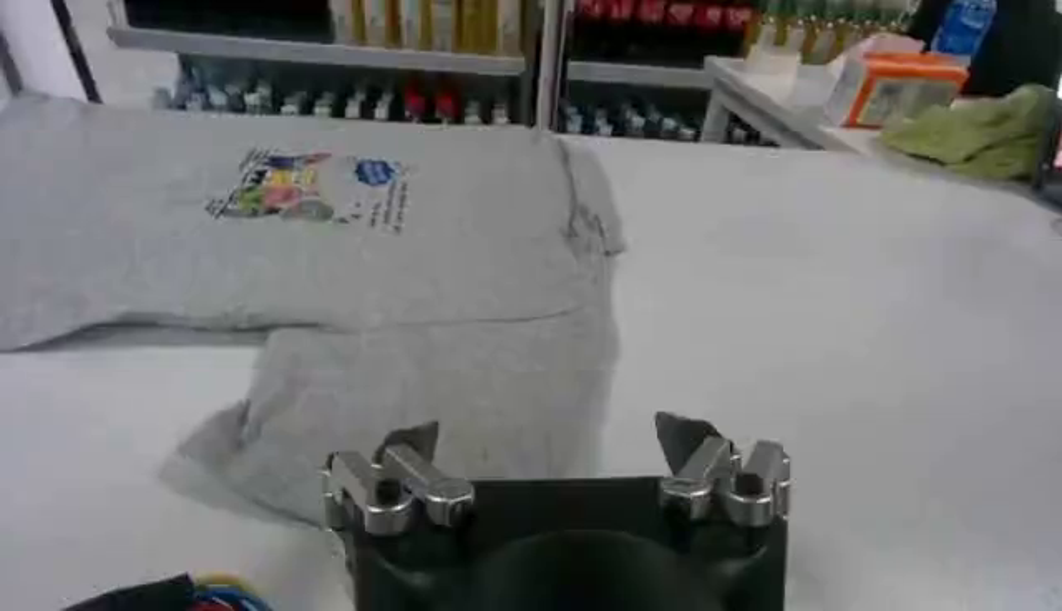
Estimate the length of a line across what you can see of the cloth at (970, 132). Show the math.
Actual size: about 9.3 cm
Edge pixels: (964, 105), (980, 176)
Size in the image = sqrt((980 - 964)^2 + (176 - 105)^2) = 73 px
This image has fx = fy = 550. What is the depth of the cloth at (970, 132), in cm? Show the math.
Distance = focal length * actual size / size in the image = 550 * 9.3 / 73 = 70.1 cm
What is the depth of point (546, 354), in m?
0.313
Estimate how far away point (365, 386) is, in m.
0.281
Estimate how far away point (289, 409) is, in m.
0.264
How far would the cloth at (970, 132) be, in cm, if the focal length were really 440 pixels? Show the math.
Distance = focal length * actual size / size in the image = 440 * 9.3 / 73 = 56.1 cm
